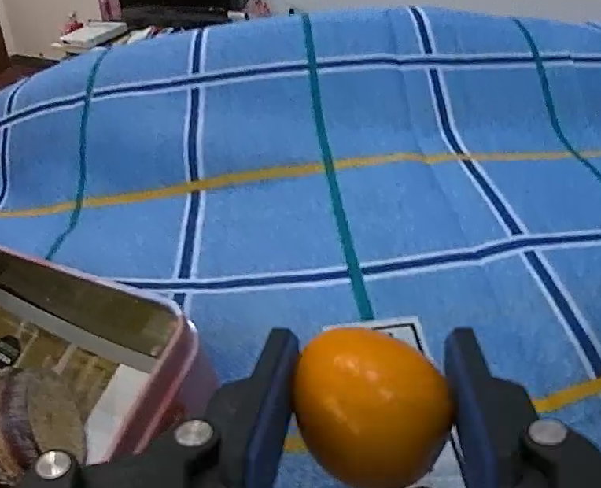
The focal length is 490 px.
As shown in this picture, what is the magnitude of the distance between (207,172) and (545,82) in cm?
22.8

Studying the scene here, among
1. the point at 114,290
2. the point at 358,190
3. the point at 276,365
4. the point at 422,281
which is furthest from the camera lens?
the point at 358,190

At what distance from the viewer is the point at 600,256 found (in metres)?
0.190

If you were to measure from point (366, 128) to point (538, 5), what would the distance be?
1.120 metres

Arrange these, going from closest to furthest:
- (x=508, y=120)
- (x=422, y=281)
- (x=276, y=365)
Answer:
(x=276, y=365) → (x=422, y=281) → (x=508, y=120)

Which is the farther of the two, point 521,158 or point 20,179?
point 20,179

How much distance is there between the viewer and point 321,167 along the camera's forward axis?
0.265m

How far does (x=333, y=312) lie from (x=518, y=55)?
22.5cm

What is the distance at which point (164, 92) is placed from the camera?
0.294 m

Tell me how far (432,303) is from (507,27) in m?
0.228

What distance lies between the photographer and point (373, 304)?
19.4 centimetres

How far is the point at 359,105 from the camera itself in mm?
287

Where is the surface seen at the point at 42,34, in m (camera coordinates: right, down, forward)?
(-1.922, -1.455, 2.884)

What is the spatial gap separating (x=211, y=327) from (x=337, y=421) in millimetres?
109

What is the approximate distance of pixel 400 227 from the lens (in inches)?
8.88

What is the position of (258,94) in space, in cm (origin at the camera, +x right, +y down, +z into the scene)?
(-2.8, -9.3, 29.1)

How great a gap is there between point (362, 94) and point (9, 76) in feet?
13.025

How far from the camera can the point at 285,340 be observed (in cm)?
11.1

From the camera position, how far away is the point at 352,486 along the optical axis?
9.8 centimetres

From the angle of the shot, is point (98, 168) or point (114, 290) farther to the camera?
point (98, 168)

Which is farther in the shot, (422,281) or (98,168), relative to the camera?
(98,168)

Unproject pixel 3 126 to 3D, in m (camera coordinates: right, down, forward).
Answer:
(-0.227, -0.083, 0.304)

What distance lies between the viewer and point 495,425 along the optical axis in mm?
78
